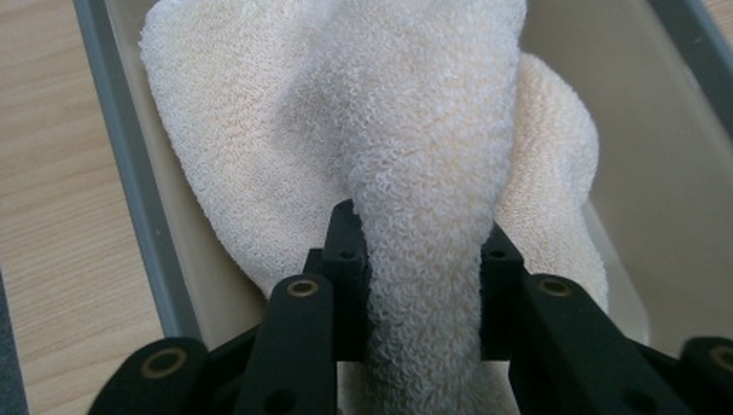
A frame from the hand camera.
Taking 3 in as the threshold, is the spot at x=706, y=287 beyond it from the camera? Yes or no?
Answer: Yes
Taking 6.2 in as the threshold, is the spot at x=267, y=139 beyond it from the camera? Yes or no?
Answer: No
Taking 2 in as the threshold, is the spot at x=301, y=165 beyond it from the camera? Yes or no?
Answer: Yes
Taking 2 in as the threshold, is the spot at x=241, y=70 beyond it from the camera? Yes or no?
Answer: Yes
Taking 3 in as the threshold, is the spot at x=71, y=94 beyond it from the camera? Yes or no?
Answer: Yes
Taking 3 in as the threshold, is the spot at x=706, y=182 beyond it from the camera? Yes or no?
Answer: Yes
